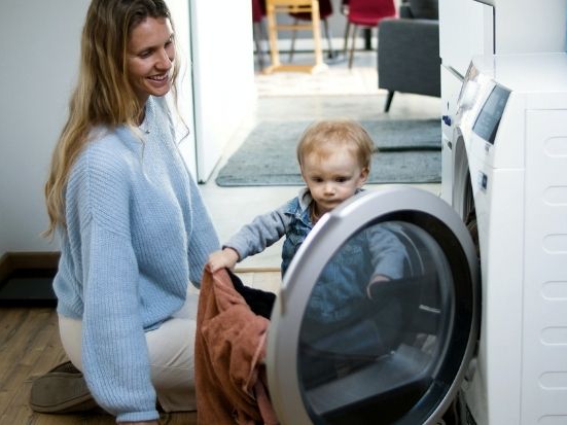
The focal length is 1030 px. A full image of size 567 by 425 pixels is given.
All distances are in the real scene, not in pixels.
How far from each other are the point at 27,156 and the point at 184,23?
103cm

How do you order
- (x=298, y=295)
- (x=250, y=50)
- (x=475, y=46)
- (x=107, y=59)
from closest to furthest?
(x=298, y=295) → (x=107, y=59) → (x=475, y=46) → (x=250, y=50)

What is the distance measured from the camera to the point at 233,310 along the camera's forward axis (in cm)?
181

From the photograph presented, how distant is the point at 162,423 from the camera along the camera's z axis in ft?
7.61

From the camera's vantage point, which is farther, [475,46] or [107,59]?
[475,46]

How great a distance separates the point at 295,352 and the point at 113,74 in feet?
2.45

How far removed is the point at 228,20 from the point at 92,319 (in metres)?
3.06

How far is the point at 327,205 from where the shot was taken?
201 centimetres

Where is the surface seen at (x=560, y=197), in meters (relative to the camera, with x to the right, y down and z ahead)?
(0.46, -0.03, 1.69)

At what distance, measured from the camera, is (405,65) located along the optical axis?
5.52 metres

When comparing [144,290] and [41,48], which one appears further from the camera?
[41,48]

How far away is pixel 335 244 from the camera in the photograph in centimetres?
154

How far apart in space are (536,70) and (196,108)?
239 cm

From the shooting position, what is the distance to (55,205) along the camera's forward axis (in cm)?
211

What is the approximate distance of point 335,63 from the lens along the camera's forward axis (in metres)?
8.11

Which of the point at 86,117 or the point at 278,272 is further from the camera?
the point at 278,272

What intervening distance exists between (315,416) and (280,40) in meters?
7.27

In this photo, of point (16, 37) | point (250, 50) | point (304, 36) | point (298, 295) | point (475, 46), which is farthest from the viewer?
point (304, 36)

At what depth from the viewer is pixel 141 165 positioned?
208 centimetres

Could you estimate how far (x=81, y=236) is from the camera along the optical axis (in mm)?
2046

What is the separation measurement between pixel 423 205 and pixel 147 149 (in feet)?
2.37

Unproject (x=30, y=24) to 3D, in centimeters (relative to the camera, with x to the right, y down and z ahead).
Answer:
(-76, -57, 309)

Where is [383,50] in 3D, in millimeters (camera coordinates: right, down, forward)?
(550, -890, 5652)
